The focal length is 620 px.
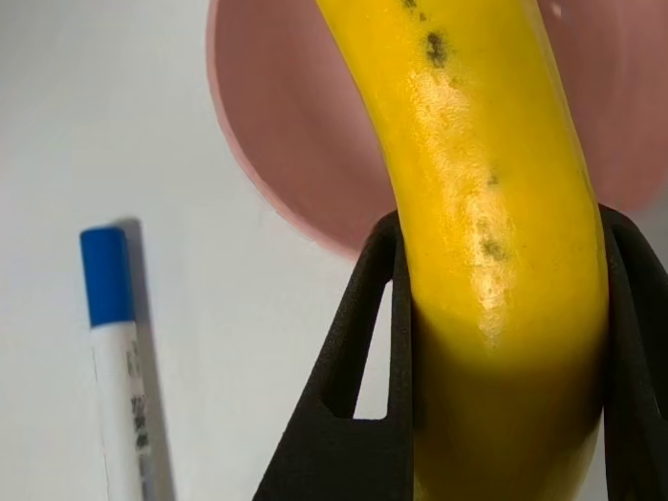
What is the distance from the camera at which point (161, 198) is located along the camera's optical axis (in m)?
0.269

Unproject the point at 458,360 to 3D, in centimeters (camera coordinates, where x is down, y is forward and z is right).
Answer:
(1.6, 8.7, 1.8)

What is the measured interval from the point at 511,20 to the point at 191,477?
21.6 cm

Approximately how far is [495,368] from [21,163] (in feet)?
0.831

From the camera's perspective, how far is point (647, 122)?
0.197m

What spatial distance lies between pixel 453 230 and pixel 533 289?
0.044 feet

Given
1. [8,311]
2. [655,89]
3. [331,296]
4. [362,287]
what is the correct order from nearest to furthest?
[362,287] < [655,89] < [331,296] < [8,311]

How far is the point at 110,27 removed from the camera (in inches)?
11.30

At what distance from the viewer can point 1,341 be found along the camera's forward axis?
26.9 cm

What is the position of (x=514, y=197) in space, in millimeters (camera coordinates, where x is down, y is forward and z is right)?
(-7, 80, 24)

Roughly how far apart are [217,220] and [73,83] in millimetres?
89

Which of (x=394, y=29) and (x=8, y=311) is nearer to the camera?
(x=394, y=29)

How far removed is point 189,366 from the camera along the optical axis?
0.833ft

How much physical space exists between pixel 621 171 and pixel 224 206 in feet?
0.510

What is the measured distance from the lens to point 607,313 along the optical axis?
8.7 centimetres

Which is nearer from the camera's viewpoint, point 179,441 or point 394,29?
point 394,29

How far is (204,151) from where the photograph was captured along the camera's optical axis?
0.883 feet

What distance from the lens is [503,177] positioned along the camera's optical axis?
0.080 metres

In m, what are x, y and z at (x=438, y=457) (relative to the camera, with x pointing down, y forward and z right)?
(0.031, 0.093, 0.016)

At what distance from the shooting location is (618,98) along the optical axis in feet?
0.697

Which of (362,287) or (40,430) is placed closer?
(362,287)

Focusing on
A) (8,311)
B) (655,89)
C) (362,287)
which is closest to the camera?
(362,287)
